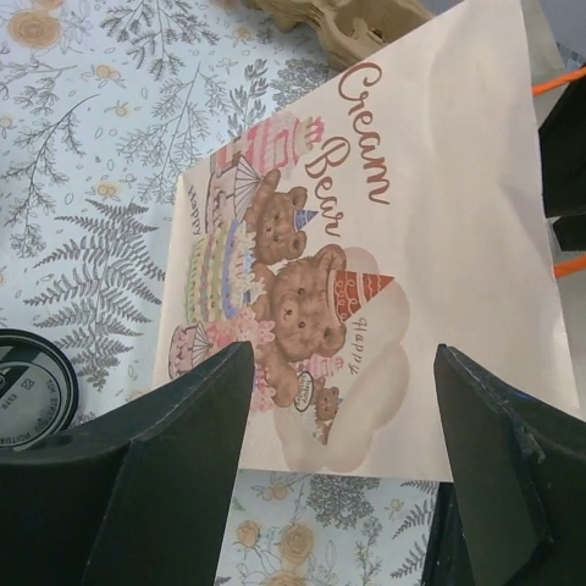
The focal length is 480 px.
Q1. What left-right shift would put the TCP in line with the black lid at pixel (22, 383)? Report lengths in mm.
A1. 230 left

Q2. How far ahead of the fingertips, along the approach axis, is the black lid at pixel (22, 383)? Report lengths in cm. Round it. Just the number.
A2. 8

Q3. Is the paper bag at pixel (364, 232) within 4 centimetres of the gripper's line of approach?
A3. Yes

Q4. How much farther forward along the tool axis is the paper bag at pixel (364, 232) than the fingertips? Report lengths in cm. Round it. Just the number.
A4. 7

